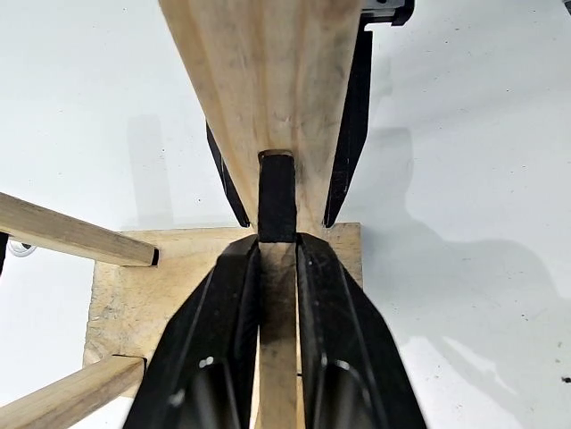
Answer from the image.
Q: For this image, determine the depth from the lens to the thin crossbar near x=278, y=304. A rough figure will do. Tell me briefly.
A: The depth of the thin crossbar near x=278, y=304 is 9 cm.
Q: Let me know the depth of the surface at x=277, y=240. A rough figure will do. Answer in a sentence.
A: From the lens, the surface at x=277, y=240 is about 9 cm away.
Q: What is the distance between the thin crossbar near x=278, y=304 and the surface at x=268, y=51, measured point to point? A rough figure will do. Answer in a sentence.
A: A straight line from the thin crossbar near x=278, y=304 to the surface at x=268, y=51 would be 7 cm long.
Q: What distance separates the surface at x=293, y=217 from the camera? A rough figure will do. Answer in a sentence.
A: Relative to the camera, the surface at x=293, y=217 sits at a depth of 9 cm.
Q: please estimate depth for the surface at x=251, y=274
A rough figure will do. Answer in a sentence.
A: The z-distance from the camera to the surface at x=251, y=274 is 8 cm.
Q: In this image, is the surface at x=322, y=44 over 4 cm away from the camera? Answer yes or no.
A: Yes
